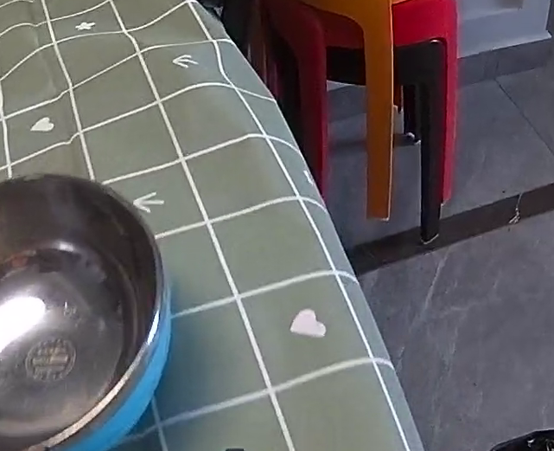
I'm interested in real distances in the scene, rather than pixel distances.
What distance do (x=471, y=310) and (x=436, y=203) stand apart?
19.7cm

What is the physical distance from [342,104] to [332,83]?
0.067 metres

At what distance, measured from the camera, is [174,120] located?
1.221 ft

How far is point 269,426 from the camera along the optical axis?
10.36 inches

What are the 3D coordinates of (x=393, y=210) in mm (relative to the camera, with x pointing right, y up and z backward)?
(228, 31, -1253)

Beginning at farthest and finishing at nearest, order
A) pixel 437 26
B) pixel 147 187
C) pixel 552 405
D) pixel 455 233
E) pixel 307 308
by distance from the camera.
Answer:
1. pixel 455 233
2. pixel 552 405
3. pixel 437 26
4. pixel 147 187
5. pixel 307 308

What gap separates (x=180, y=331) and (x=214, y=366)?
0.081 feet

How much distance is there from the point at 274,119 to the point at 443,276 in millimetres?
848

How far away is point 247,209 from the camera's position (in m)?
0.333

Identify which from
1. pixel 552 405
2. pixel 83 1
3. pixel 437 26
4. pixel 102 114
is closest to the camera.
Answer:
pixel 102 114

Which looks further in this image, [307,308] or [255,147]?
[255,147]

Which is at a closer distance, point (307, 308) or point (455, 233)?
point (307, 308)

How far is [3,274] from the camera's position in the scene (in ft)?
0.866

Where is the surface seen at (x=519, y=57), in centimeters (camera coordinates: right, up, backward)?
(59.7, 40.9, -145.7)

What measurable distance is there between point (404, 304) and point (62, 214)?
0.943 m

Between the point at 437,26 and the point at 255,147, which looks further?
the point at 437,26

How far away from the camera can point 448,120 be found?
1.041 m

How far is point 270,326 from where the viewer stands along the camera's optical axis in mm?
291

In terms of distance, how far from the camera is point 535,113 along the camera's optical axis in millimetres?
1401

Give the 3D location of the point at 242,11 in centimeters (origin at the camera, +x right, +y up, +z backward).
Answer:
(-2.3, 17.8, -52.2)

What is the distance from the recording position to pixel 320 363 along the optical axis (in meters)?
0.280

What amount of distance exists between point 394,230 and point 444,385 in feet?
1.054

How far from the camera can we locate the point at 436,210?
45.81 inches
